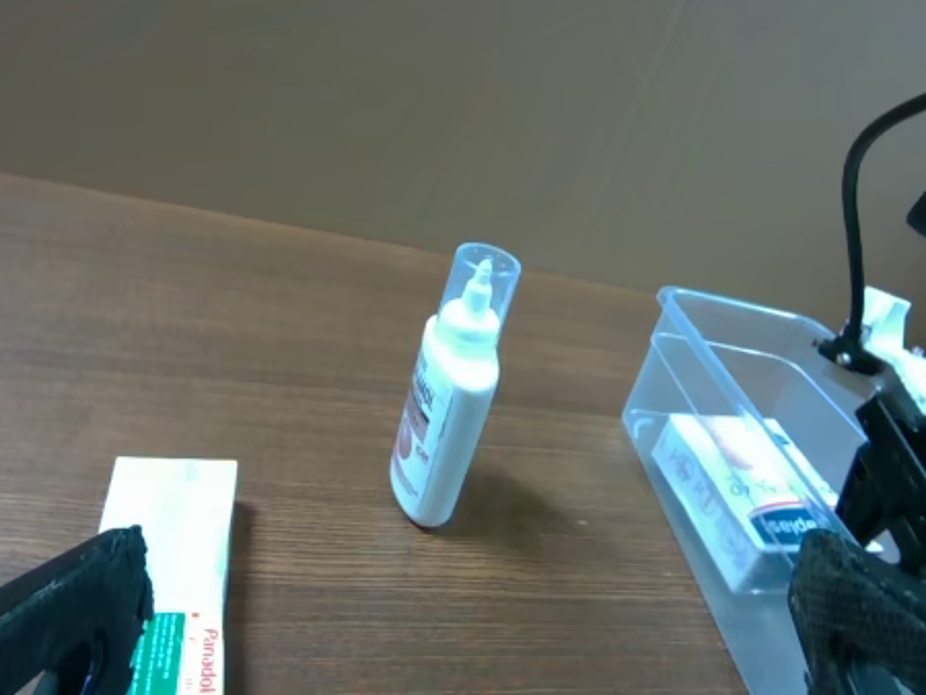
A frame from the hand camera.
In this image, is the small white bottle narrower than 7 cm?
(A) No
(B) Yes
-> (B)
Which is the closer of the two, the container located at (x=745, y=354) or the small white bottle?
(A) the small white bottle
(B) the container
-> (A)
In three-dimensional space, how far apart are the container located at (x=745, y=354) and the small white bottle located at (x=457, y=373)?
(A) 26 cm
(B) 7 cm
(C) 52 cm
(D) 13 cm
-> (A)
